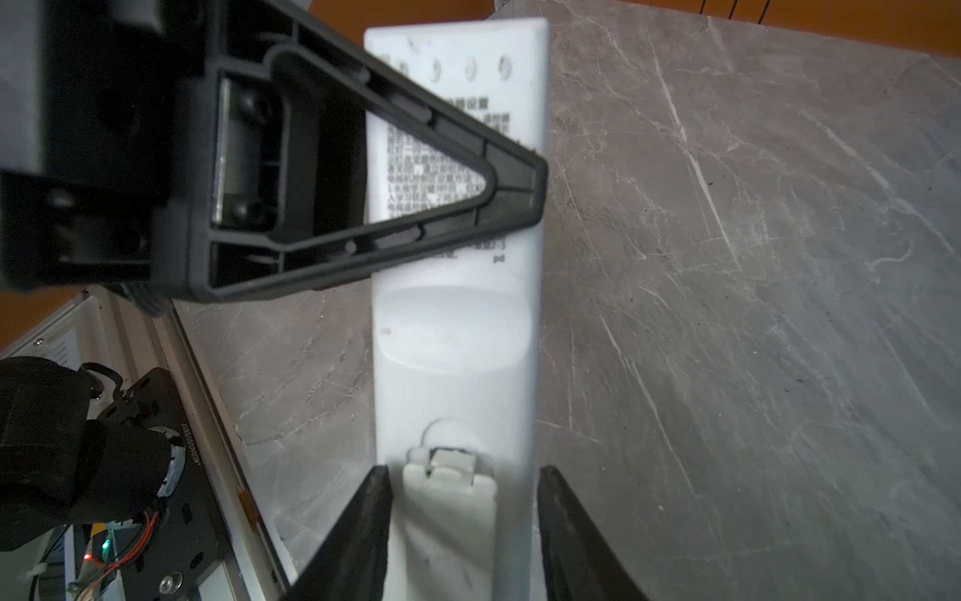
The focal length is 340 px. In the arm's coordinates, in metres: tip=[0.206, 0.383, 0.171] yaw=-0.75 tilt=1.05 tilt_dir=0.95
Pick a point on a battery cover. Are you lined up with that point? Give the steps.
Battery cover: pixel (447, 500)
Where the gripper would land, going straight down: (465, 483)
Error right in the picture ≈ -0.004 m
Error up in the picture ≈ -0.004 m
Picture right, in the arm's axes = (cos(yaw), sin(yaw)) = (cos(-0.75), sin(-0.75)) = (0.732, -0.682)
Picture up, in the arm's axes = (-sin(yaw), cos(yaw)) = (0.682, 0.732)
Move = error right × picture right + error up × picture up = -0.004 × (0.732, -0.682) + (-0.004) × (0.682, 0.732) = (-0.006, 0.000) m
Target = tip + move = (0.206, 0.383) + (-0.006, 0.000) = (0.200, 0.383) m
Length of the move = √((-0.006)² + 0.000²) = 0.006 m
Lined up (within 0.02 m)? 0.006 < 0.02, so yes
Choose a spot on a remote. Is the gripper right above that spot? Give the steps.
Remote: pixel (457, 333)
Where the gripper would land, going straight down: (465, 483)
Error right in the picture ≈ 0.003 m
Error up in the picture ≈ 0.032 m
Picture right, in the arm's axes = (cos(yaw), sin(yaw)) = (cos(-0.75), sin(-0.75)) = (0.732, -0.682)
Picture up, in the arm's axes = (-sin(yaw), cos(yaw)) = (0.682, 0.732)
Move = error right × picture right + error up × picture up = 0.003 × (0.732, -0.682) + 0.032 × (0.682, 0.732) = (0.024, 0.021) m
Target = tip + move = (0.206, 0.383) + (0.024, 0.021) = (0.230, 0.404) m
Length of the move = √(0.024² + 0.021²) = 0.032 m
Lined up (within 0.02 m)? 0.032 ≥ 0.02, so no
